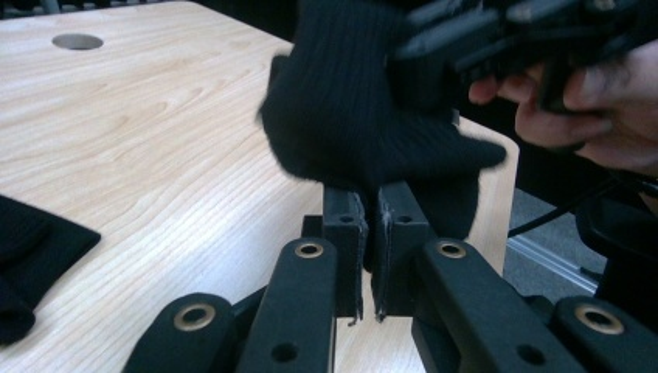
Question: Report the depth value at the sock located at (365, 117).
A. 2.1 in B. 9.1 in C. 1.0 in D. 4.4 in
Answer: D

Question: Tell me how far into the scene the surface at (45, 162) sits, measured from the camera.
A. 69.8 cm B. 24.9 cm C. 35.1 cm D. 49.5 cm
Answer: B

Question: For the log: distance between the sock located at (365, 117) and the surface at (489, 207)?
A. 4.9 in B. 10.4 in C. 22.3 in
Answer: B

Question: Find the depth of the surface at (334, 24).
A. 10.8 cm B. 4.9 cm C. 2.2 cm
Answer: A

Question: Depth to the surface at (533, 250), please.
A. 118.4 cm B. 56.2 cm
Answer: A

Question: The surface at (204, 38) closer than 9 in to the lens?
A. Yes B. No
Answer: B

